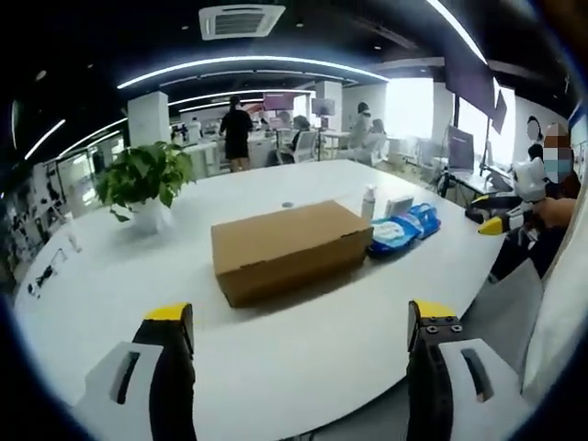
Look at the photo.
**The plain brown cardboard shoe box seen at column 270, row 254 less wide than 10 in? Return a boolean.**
true

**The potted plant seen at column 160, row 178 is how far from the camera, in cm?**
45.8

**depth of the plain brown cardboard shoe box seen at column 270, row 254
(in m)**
0.298

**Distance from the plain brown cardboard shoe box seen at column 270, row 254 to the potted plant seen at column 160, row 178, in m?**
0.440

